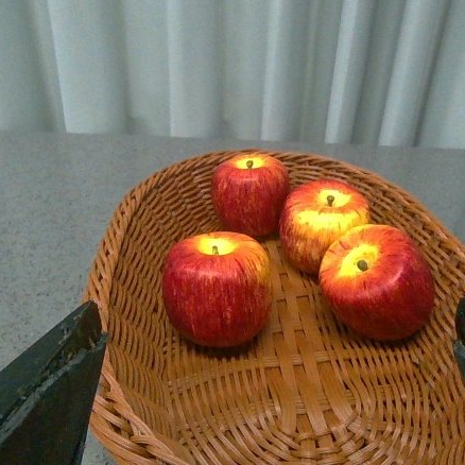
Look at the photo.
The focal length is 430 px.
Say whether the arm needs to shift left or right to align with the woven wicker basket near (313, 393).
right
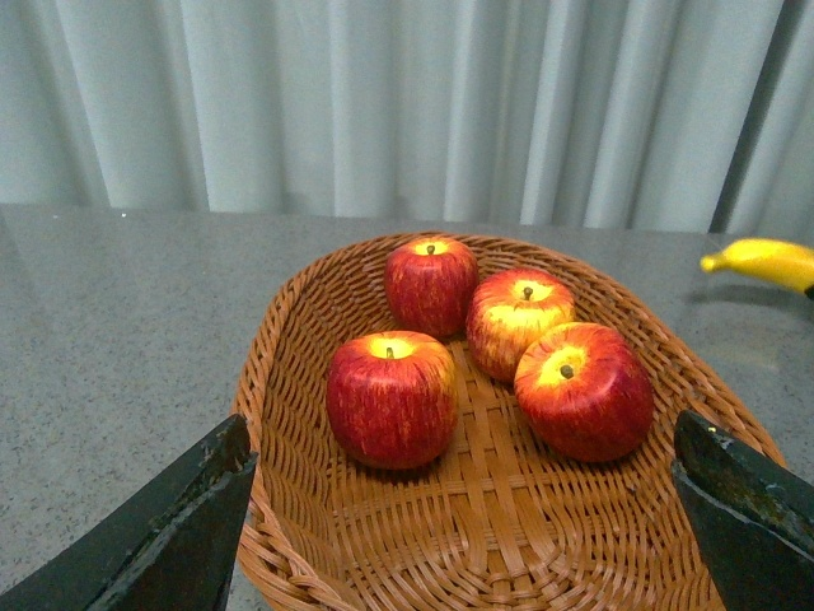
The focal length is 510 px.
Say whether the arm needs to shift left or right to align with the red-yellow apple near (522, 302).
right
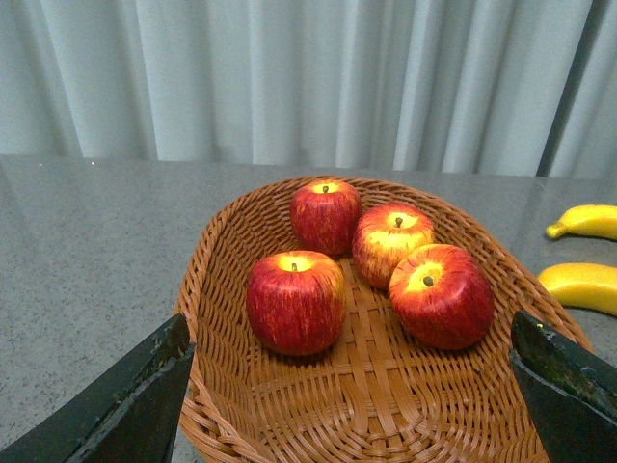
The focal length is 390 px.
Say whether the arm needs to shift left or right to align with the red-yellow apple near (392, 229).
right
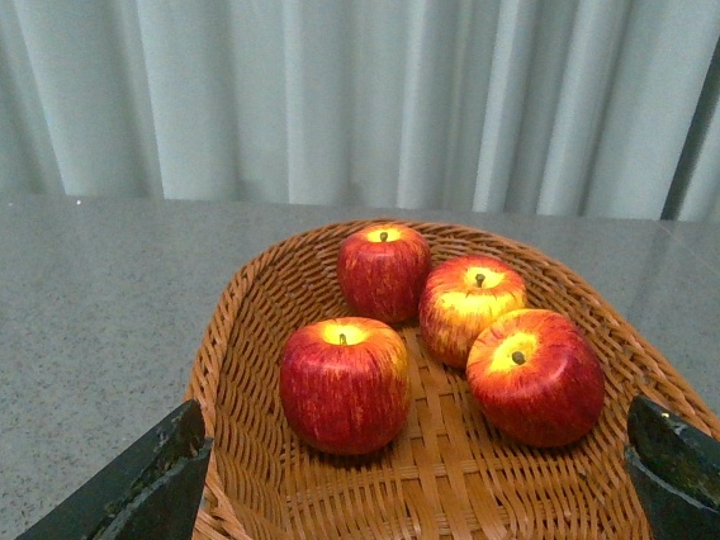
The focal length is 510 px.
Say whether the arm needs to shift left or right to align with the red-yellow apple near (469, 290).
right
